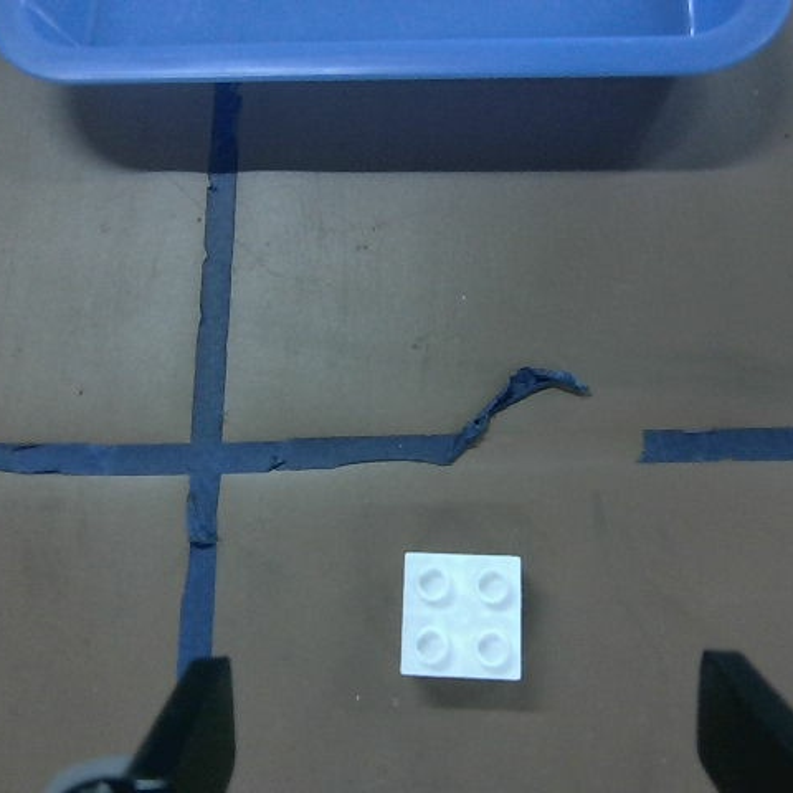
Tell me the distance from the viewpoint to the white block. Use mm. Just the number.
205

how far do my fingers have to go to hit the blue tray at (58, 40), each way
Use mm. Just the number. Positive means left and up and forward.
133, 172, 121

